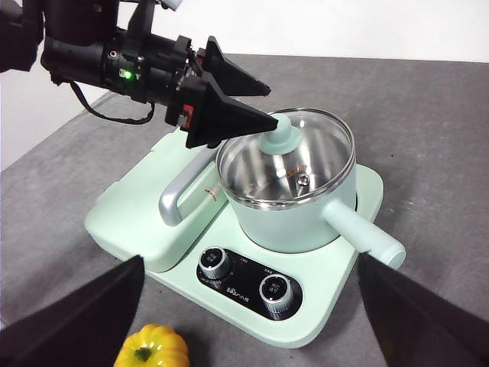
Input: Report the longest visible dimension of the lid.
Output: 5.9 inches.
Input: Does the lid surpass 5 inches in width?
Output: Nope.
